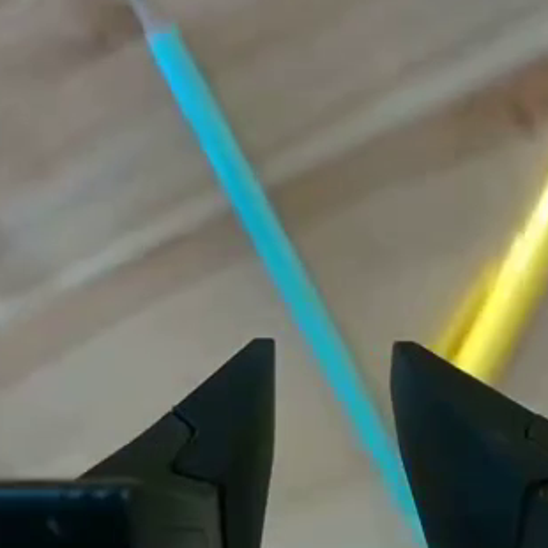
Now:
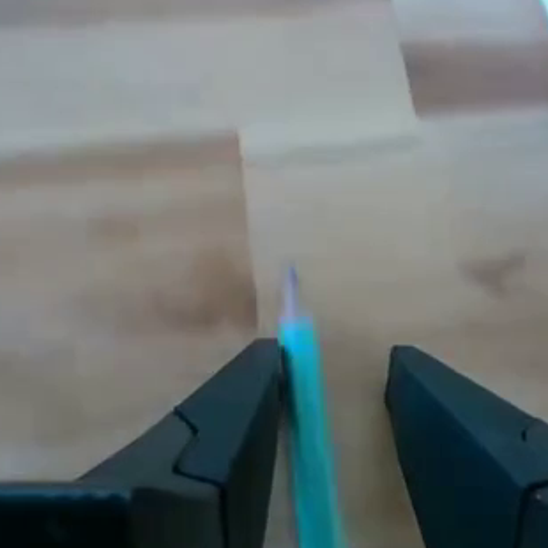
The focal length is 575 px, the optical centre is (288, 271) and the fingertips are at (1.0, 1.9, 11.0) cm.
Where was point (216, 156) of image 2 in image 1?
out of view
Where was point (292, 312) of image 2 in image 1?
[151, 27]
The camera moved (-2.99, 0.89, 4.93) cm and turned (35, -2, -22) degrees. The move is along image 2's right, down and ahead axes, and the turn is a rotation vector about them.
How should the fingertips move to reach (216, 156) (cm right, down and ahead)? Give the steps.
Match in image 1: out of view, so can't triangulate
Estimated depth: about 10.6 cm
Right of the camera = (x - centre x) * depth / focal length = (216 - 288) * 10.6 / 575 = -1.3 cm
Down from the camera = (y - centre y) * depth / focal length = (156 - 271) * 10.6 / 575 = -2.1 cm
Offset = (right, down, depth) - fingertips = (-1.3, -2.1, 10.6) - (1.0, 1.9, 11.0) = (-2.3, -4.0, -0.4) cm
Would closing now pinch that exact spot? no
